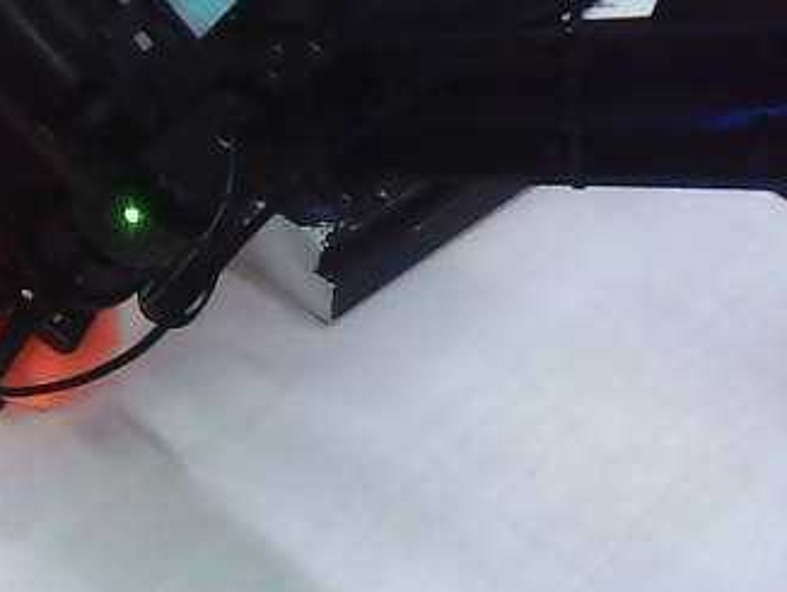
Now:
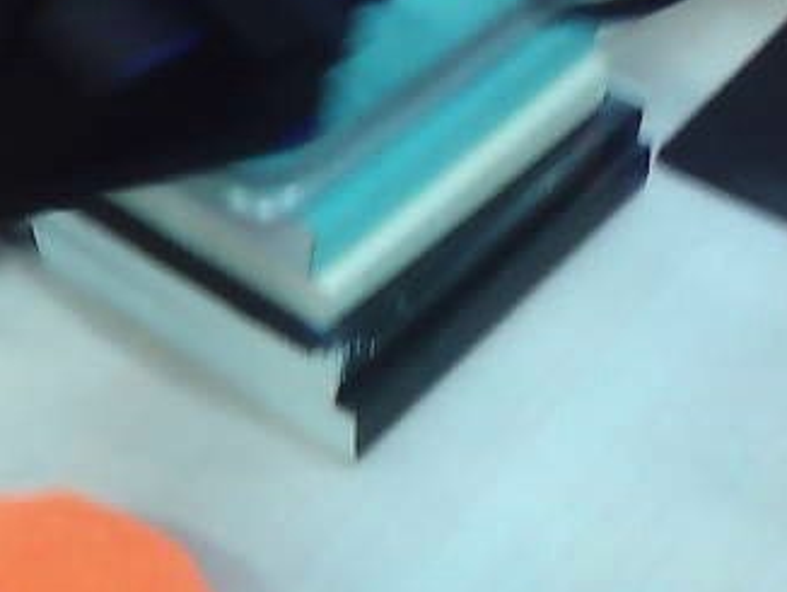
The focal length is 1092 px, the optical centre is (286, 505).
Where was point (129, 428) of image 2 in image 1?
hidden
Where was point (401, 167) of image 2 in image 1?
hidden
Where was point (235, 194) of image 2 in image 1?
hidden
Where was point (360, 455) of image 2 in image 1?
[335, 319]
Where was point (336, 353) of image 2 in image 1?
[321, 227]
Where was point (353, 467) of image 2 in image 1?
[328, 328]
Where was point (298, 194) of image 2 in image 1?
hidden
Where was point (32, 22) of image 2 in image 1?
moved
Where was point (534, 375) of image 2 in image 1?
[492, 272]
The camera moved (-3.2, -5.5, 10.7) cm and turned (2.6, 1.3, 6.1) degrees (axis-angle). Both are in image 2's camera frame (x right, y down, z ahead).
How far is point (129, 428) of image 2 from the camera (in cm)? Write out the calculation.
In image 1: hidden, so can't triangulate
Depth ≈ 51.9 cm
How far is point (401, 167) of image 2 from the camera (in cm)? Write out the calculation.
In image 1: hidden, so can't triangulate
Depth ≈ 50.3 cm
